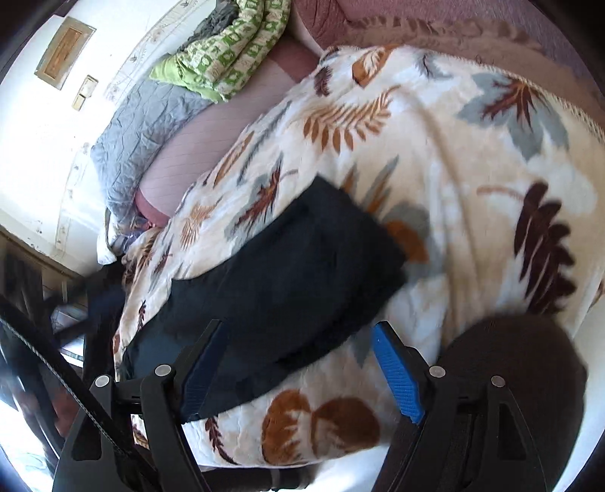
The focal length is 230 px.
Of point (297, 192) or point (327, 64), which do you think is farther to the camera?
point (327, 64)

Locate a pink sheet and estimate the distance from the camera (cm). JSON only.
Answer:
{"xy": [212, 128], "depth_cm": 57.4}

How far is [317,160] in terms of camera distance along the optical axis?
250mm

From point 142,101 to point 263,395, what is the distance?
2.865ft

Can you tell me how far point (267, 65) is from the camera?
47.4 centimetres

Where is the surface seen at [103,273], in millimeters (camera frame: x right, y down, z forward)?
(-841, 57, 740)

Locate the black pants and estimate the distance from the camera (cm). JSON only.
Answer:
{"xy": [287, 273], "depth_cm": 19.3}

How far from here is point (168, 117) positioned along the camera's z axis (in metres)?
0.514

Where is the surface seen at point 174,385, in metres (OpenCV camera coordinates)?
(-0.043, 0.044, 0.064)

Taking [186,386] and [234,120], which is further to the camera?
[234,120]

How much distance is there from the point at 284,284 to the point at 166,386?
0.137 metres

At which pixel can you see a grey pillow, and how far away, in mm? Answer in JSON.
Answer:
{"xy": [139, 132], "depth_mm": 519}

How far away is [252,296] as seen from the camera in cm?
21.5

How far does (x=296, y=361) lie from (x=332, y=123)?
0.293m

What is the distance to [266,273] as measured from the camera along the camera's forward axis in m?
0.211

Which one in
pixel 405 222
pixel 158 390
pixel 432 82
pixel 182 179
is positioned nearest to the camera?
pixel 158 390

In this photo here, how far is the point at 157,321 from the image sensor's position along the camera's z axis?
34.2cm

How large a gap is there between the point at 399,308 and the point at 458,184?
0.099 metres

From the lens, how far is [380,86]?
0.245 meters

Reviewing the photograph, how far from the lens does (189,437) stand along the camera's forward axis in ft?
0.694

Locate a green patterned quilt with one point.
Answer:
(226, 49)
